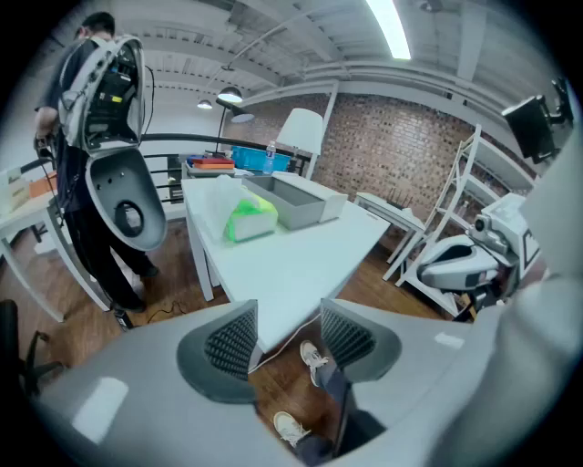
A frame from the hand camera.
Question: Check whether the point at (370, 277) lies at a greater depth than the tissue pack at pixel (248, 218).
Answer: Yes

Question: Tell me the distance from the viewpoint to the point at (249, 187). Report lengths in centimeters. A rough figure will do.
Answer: Roughly 40 cm

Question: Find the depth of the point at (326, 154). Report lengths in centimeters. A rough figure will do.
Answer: Roughly 236 cm

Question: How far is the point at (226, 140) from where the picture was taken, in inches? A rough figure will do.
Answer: Roughly 56 in

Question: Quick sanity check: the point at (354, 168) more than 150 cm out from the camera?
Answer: Yes

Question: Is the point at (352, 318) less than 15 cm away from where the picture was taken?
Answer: Yes

